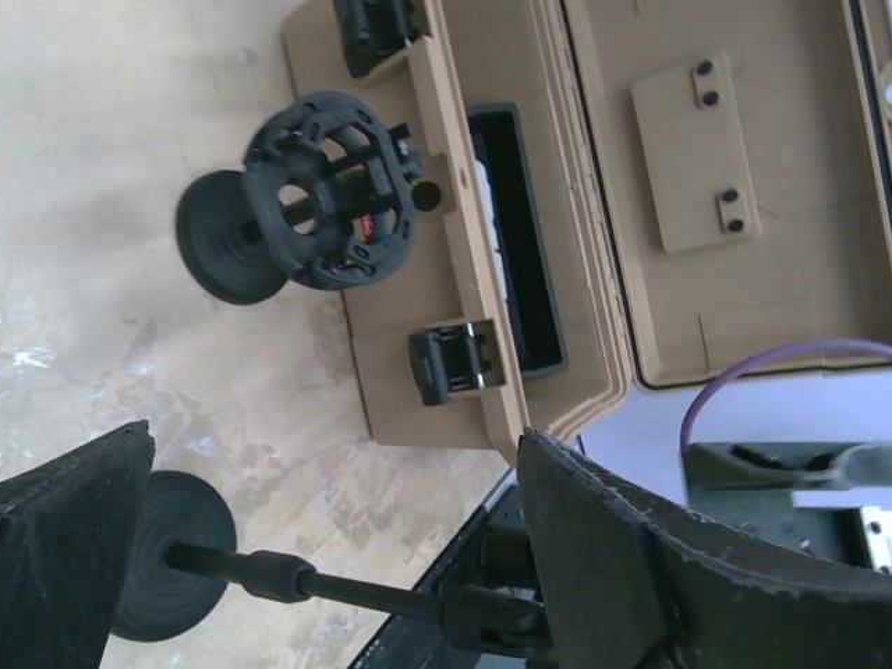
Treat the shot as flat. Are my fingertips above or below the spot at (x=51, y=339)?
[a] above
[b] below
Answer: b
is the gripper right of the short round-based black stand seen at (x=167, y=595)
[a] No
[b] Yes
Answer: b
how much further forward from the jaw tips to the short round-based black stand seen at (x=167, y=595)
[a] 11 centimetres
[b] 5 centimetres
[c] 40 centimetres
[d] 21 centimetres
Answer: b
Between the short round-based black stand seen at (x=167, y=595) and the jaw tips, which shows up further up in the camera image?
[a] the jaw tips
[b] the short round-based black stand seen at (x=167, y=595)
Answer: a
